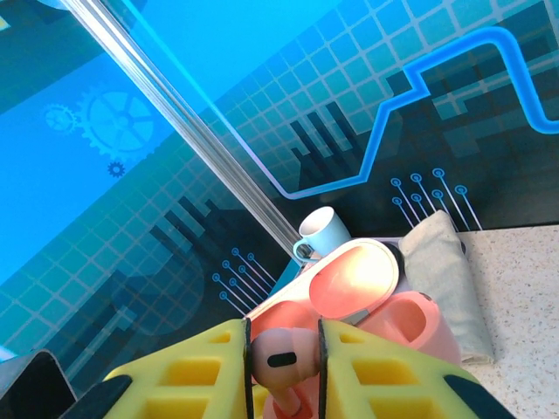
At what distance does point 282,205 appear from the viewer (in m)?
0.801

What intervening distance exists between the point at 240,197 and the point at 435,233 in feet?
1.397

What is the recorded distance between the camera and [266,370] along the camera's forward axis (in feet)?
0.262

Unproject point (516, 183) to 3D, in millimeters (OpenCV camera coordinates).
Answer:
(324, -40, 464)

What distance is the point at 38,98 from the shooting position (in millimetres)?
578

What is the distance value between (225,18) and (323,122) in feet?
0.724

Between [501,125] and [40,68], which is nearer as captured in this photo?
[501,125]

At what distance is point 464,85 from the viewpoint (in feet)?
1.357

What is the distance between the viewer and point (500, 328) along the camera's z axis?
416 mm

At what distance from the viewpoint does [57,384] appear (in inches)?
3.59

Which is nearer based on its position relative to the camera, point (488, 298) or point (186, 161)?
point (488, 298)

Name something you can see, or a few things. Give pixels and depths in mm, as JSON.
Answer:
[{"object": "small salmon-pink plastic earbud", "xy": [279, 359], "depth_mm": 80}]

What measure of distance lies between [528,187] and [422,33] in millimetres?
253

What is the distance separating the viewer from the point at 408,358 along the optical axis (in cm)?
6.8

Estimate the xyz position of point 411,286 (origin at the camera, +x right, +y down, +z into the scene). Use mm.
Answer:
(203, 114, 529)

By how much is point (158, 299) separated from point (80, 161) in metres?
0.292

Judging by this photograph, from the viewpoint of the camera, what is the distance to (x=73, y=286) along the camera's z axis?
574 mm

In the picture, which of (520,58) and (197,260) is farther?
(197,260)
